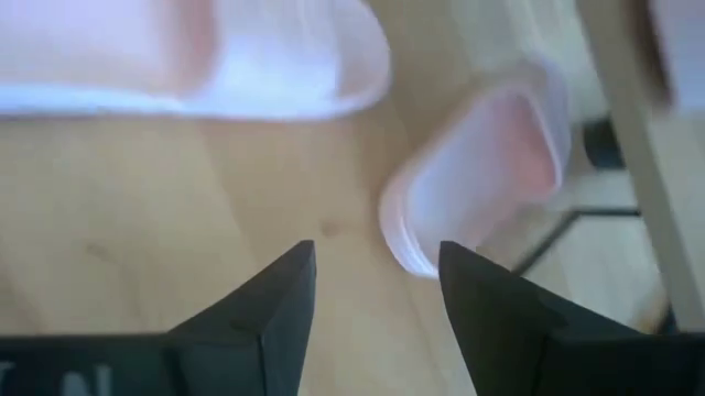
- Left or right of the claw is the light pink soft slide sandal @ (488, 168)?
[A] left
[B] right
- B
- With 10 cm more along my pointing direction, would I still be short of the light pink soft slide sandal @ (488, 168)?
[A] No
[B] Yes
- B
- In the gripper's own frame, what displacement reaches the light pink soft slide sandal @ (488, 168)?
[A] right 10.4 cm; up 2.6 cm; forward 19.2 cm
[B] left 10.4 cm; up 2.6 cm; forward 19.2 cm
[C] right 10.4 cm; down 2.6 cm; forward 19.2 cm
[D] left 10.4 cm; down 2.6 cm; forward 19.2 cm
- C
